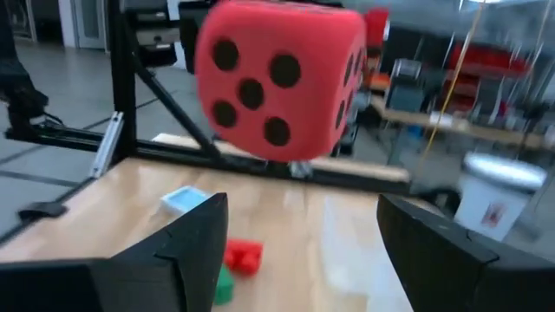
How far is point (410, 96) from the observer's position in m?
2.116

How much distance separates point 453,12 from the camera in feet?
12.089

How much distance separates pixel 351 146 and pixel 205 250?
2.250 m

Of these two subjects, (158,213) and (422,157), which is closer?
(158,213)

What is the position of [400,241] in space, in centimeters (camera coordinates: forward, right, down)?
(9.0, 3.9, 2.7)

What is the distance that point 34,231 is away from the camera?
15.87 inches

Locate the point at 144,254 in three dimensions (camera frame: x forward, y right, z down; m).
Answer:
(0.061, -0.029, 0.021)

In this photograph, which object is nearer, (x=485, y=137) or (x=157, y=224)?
(x=157, y=224)

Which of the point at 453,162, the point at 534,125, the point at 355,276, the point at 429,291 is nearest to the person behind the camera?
the point at 429,291

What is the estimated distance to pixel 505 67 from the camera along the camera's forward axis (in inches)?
146.98

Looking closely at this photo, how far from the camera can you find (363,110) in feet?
7.246

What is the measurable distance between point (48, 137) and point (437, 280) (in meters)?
0.813

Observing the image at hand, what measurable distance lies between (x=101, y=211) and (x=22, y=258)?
0.121 m

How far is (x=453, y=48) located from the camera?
12.017 feet

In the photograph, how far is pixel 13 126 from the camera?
0.625 metres

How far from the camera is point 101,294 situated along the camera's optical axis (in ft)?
0.128

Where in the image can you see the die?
[277, 78]

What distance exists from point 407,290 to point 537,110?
11.818 ft
